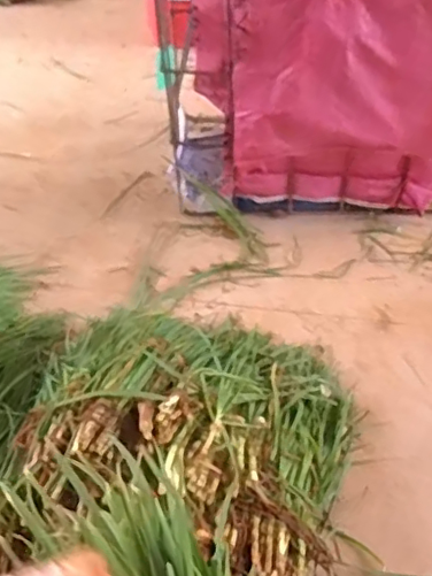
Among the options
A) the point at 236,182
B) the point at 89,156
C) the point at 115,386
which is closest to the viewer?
the point at 115,386

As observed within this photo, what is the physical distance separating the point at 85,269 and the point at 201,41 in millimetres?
841

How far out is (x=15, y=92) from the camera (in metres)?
2.358

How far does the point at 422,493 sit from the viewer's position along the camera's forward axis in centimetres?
102.0

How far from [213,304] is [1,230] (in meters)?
0.622

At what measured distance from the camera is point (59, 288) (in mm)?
1456

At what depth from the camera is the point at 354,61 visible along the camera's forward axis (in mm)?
1465

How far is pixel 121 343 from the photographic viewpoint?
1002 mm

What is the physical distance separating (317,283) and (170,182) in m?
0.566

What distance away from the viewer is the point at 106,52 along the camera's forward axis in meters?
2.711

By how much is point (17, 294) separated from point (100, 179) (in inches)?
22.41

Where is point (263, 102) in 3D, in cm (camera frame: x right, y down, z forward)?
(10.8, -41.1, 152.8)

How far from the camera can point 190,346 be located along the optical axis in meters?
1.099

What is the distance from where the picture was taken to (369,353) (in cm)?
129.2

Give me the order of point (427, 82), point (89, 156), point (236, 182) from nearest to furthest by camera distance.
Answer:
1. point (427, 82)
2. point (236, 182)
3. point (89, 156)

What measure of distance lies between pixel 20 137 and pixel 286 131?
0.914 metres

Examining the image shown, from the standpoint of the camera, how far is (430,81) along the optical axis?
1.495m

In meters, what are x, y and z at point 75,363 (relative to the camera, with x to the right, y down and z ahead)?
(-0.205, 0.111, 0.944)

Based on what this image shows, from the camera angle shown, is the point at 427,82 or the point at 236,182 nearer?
the point at 427,82

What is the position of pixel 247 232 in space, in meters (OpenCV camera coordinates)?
(0.079, -0.133, 1.645)

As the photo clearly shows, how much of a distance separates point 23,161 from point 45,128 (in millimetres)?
201

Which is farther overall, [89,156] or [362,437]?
[89,156]

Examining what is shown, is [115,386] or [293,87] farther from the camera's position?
[293,87]
